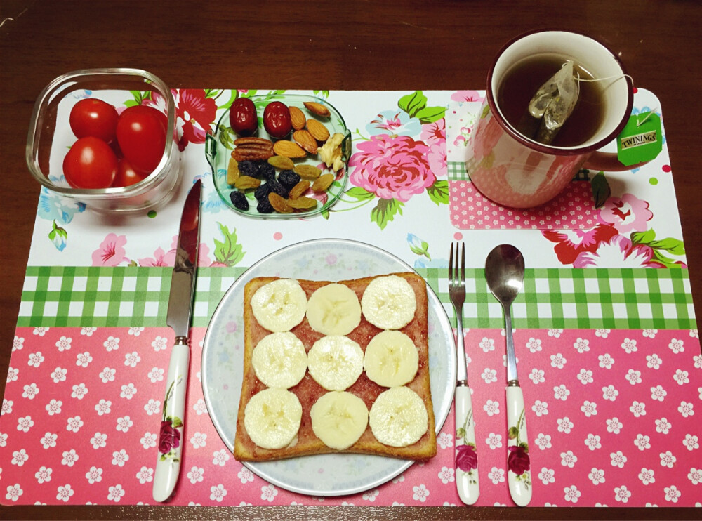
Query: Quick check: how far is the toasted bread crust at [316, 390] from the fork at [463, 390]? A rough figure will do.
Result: approx 4 in
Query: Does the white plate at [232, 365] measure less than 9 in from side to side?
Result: Yes.
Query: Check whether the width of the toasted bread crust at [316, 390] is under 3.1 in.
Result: No.
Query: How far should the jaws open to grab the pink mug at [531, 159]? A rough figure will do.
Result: Around 4 in across.
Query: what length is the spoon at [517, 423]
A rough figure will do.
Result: Maybe 7 in.
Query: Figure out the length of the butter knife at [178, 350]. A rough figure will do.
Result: close to 8 in
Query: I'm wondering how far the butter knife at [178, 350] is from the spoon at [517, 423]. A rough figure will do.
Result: ~9 in
